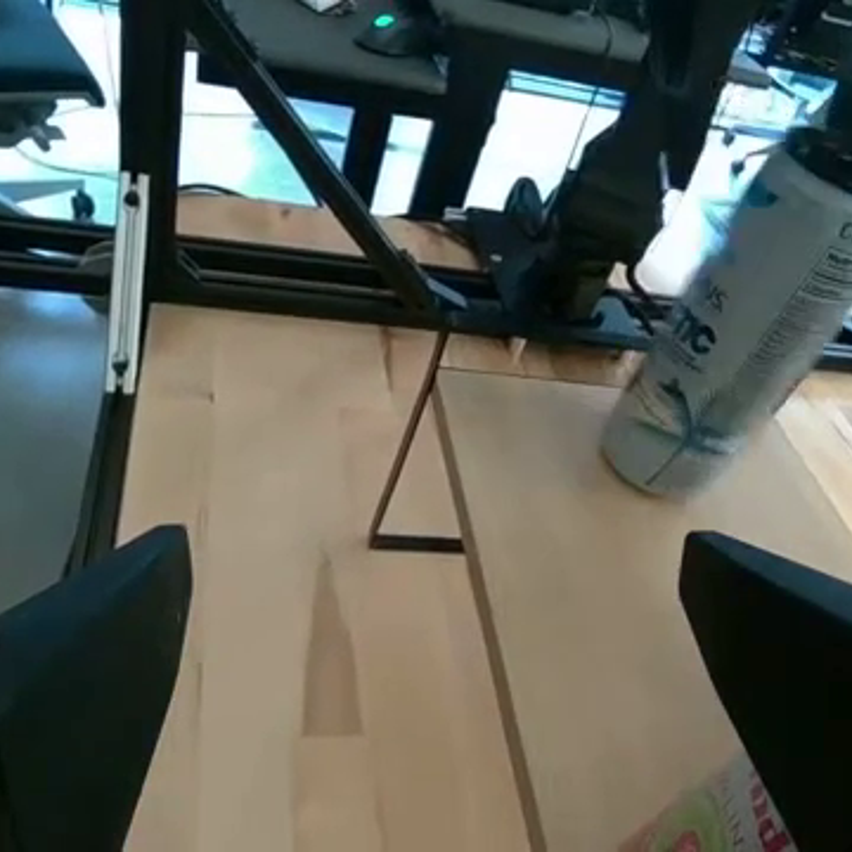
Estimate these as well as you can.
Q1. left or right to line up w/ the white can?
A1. The answer is right.

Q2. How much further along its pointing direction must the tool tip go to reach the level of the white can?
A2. Close to 198 mm.

